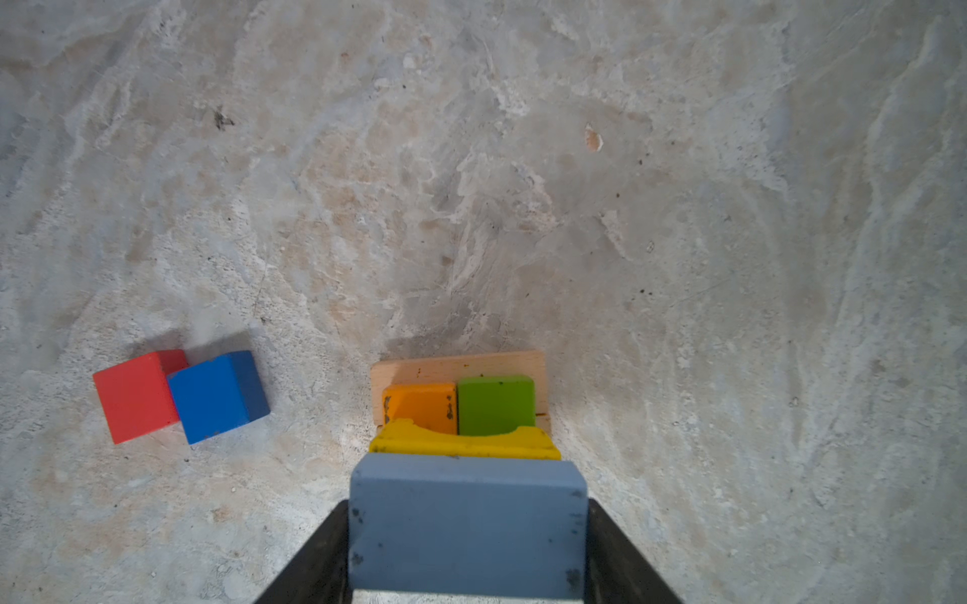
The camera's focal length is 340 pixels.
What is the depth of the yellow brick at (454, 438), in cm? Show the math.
Physical size ≈ 5.7 cm
Opposite edges: (378, 435), (552, 443)
Apparent size = √((552 - 378)² + (443 - 435)²) = 174 px
Distance from the camera = focal length × physical size / apparent size = 340 × 5.7 / 174 = 11.1 cm
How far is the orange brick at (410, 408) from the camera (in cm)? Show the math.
Physical size ≈ 2.8 cm
Opposite edges: (383, 408), (456, 408)
Apparent size = 456 - 383 = 73 px
Distance from the camera = focal length × physical size / apparent size = 340 × 2.8 / 73 = 13.0 cm
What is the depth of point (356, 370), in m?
0.16
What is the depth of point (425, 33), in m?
0.16
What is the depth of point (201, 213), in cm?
16.0
